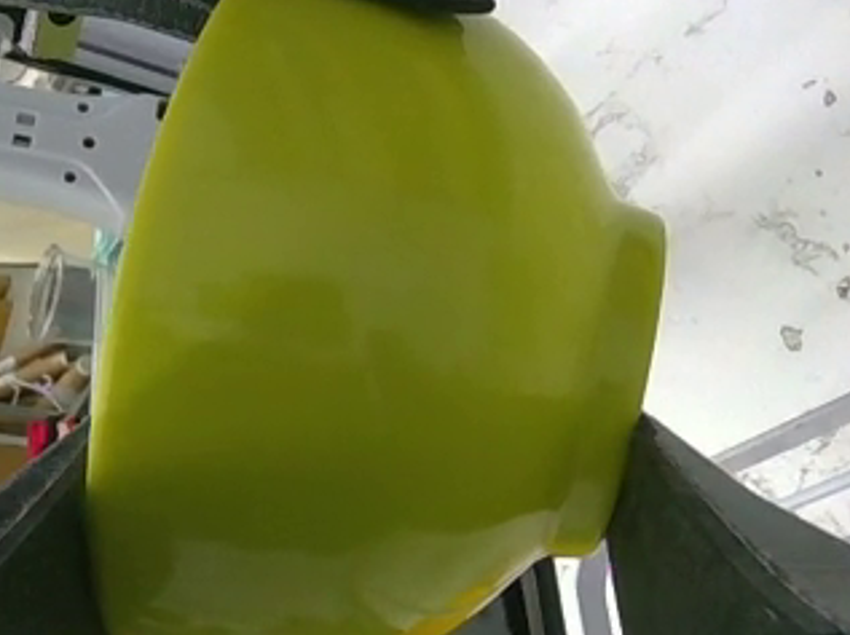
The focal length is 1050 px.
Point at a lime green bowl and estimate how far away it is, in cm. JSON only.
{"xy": [371, 381], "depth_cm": 11.3}
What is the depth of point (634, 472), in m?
0.13
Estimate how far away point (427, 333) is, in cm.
11.5
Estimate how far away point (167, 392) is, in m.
0.11
